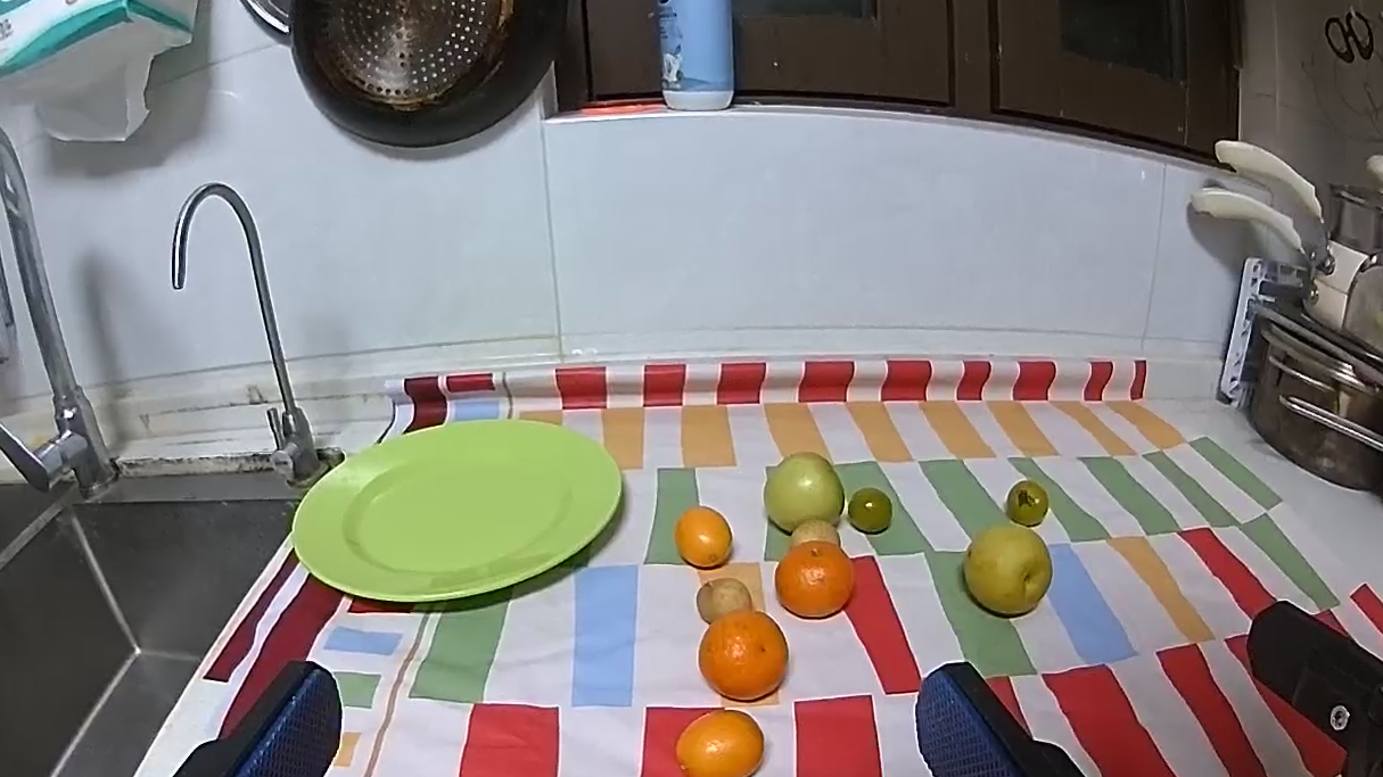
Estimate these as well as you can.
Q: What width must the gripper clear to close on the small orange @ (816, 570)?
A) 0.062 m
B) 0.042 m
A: B
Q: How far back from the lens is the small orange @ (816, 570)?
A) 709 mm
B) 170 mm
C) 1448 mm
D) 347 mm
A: D
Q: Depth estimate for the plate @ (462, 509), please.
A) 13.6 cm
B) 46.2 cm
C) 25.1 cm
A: B
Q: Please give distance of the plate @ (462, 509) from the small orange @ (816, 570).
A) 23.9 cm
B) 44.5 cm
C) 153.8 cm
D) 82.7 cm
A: A
